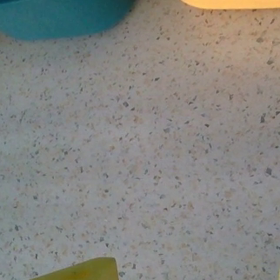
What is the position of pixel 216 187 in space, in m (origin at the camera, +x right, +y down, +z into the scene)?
(0.045, 0.028, 0.197)

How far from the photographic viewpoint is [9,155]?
0.29m

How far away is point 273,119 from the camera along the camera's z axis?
0.19m

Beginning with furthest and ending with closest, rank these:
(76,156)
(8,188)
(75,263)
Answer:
(8,188) > (76,156) > (75,263)

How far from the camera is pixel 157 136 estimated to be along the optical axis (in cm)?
22.6

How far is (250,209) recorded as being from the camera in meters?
0.18

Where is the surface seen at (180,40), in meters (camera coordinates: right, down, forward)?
(0.029, -0.070, 0.238)

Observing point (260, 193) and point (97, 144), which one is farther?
point (97, 144)

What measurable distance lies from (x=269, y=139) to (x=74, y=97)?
0.15 metres

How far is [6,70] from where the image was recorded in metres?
0.32

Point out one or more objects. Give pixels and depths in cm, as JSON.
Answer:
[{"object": "teal tray", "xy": [52, 9], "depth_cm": 23.7}]

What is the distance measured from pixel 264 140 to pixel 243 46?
64 millimetres

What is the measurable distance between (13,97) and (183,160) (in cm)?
17.2

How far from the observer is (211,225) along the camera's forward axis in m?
0.19

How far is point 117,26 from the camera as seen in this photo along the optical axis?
0.887 feet

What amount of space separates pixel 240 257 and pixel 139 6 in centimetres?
19.5

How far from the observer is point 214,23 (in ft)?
0.75

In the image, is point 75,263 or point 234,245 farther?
point 75,263
